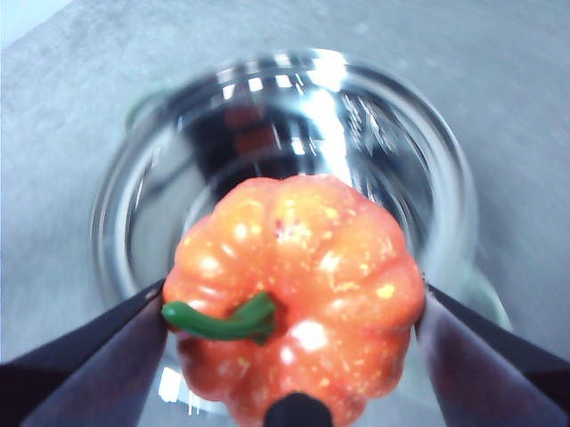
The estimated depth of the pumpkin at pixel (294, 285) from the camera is 0.110 m.
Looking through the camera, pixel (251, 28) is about 0.552 m away.
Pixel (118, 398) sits 0.100 m from the camera.
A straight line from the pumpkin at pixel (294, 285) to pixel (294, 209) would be 0.021 m long.
